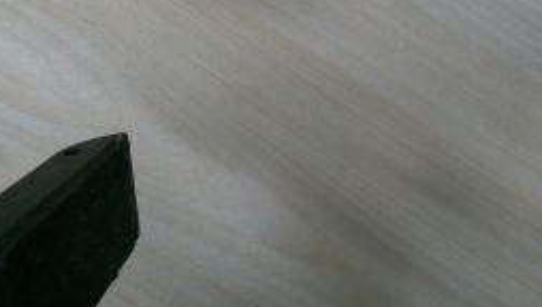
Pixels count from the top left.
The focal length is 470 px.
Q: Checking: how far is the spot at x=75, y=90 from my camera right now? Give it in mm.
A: about 142 mm
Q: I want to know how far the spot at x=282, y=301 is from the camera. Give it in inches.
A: about 5.6 in
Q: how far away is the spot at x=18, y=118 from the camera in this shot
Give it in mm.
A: about 147 mm
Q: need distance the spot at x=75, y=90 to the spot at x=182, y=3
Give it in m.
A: about 0.041 m
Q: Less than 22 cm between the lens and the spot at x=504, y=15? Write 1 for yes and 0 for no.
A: 1
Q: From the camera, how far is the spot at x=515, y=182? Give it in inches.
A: about 5.0 in
